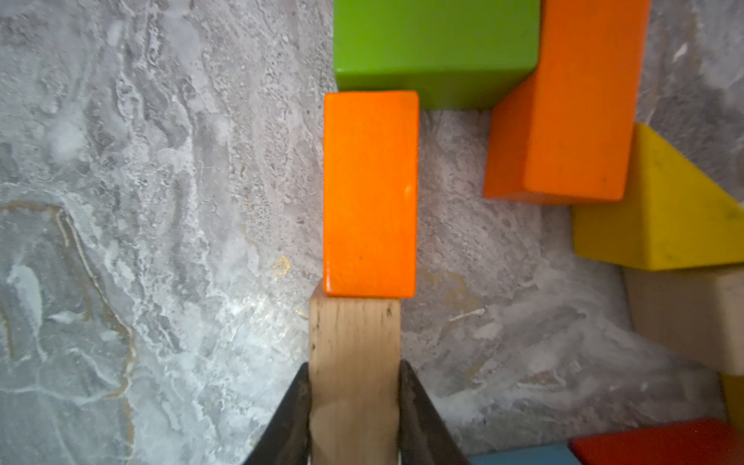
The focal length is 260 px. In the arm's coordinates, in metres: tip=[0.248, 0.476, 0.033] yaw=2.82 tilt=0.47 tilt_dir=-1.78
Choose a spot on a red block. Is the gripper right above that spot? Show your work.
Red block: pixel (652, 443)
Going straight down, the gripper lands at: (358, 377)
Gap right in the image ≈ 0.113 m
Gap up in the image ≈ -0.025 m
Image right, in the arm's axes = (cos(yaw), sin(yaw)) = (cos(2.82), sin(2.82)) = (-0.949, 0.316)
Image up, in the arm's axes = (-sin(yaw), cos(yaw)) = (-0.316, -0.949)
Move = gap right × image right + gap up × image up = 0.113 × (-0.949, 0.316) + (-0.025) × (-0.316, -0.949) = (-0.099, 0.059) m
New position = tip + move = (0.248, 0.476) + (-0.099, 0.059) = (0.149, 0.535) m
Distance to move = √((-0.099)² + 0.059²) = 0.115 m
Lined up (within 0.02 m)? 0.115 ≥ 0.02, so no
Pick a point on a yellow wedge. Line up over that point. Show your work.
Yellow wedge: pixel (664, 209)
Going straight down, the gripper lands at: (358, 377)
Gap right in the image ≈ 0.089 m
Gap up in the image ≈ 0.057 m
Image right, in the arm's axes = (cos(yaw), sin(yaw)) = (cos(2.82), sin(2.82)) = (-0.949, 0.316)
Image up, in the arm's axes = (-sin(yaw), cos(yaw)) = (-0.316, -0.949)
Move = gap right × image right + gap up × image up = 0.089 × (-0.949, 0.316) + 0.057 × (-0.316, -0.949) = (-0.102, -0.026) m
New position = tip + move = (0.248, 0.476) + (-0.102, -0.026) = (0.146, 0.450) m
Distance to move = √((-0.102)² + (-0.026)²) = 0.105 m
Lined up already (within 0.02 m)? 0.105 ≥ 0.02, so no
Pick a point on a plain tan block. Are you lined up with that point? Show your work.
Plain tan block: pixel (353, 347)
Going straight down, the gripper lands at: (358, 377)
Gap right in the image ≈ -0.001 m
Gap up in the image ≈ 0.016 m
Image right, in the arm's axes = (cos(yaw), sin(yaw)) = (cos(2.82), sin(2.82)) = (-0.949, 0.316)
Image up, in the arm's axes = (-sin(yaw), cos(yaw)) = (-0.316, -0.949)
Move = gap right × image right + gap up × image up = -0.001 × (-0.949, 0.316) + 0.016 × (-0.316, -0.949) = (-0.004, -0.015) m
New position = tip + move = (0.248, 0.476) + (-0.004, -0.015) = (0.244, 0.461) m
Distance to move = √((-0.004)² + (-0.015)²) = 0.016 m
Lined up (within 0.02 m)? 0.016 < 0.02, so yes
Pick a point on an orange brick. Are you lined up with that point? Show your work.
Orange brick: pixel (369, 193)
Going straight down, the gripper lands at: (358, 377)
Gap right in the image ≈ 0.004 m
Gap up in the image ≈ 0.061 m
Image right, in the arm's axes = (cos(yaw), sin(yaw)) = (cos(2.82), sin(2.82)) = (-0.949, 0.316)
Image up, in the arm's axes = (-sin(yaw), cos(yaw)) = (-0.316, -0.949)
Move = gap right × image right + gap up × image up = 0.004 × (-0.949, 0.316) + 0.061 × (-0.316, -0.949) = (-0.023, -0.057) m
New position = tip + move = (0.248, 0.476) + (-0.023, -0.057) = (0.225, 0.419) m
Distance to move = √((-0.023)² + (-0.057)²) = 0.061 m
Lined up (within 0.02 m)? 0.061 ≥ 0.02, so no
